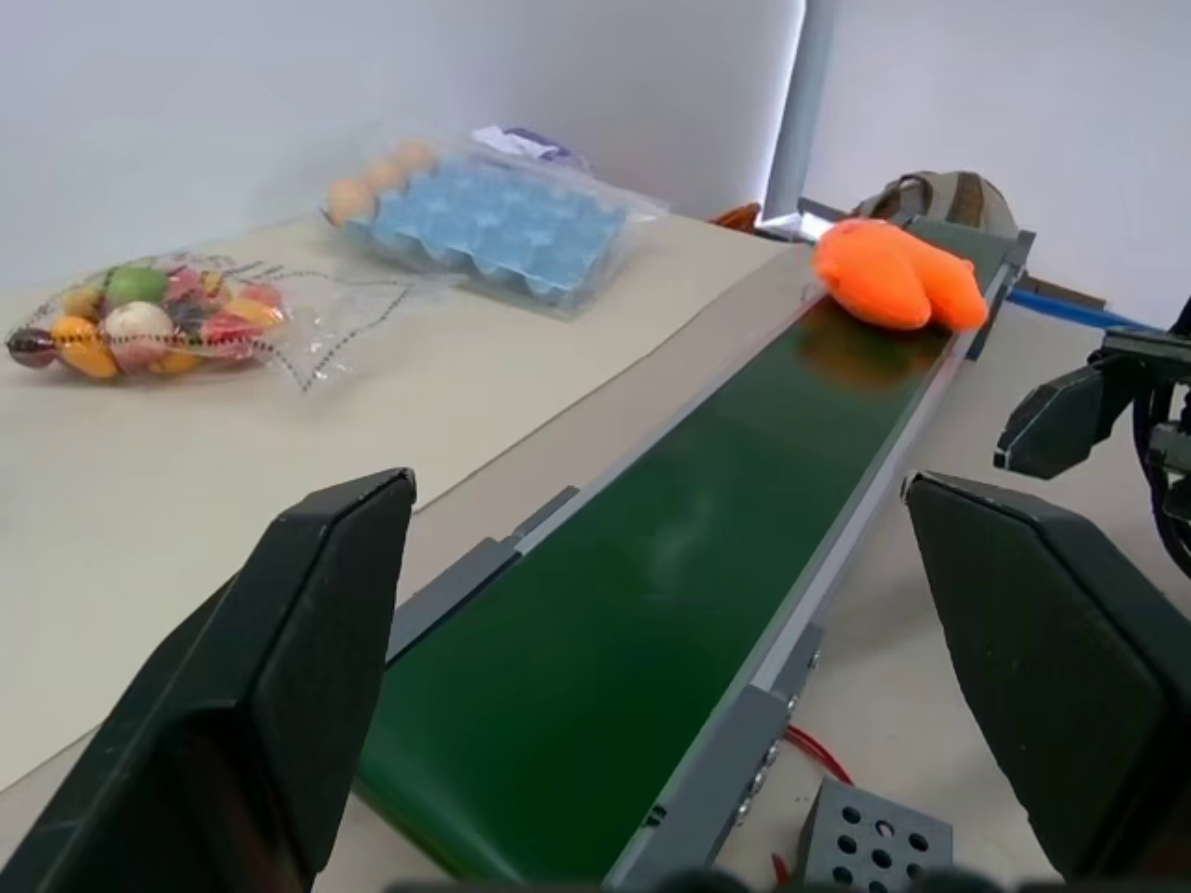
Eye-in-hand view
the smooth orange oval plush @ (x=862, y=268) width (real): 4.5 centimetres
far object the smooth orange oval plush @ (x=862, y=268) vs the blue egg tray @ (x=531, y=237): the blue egg tray
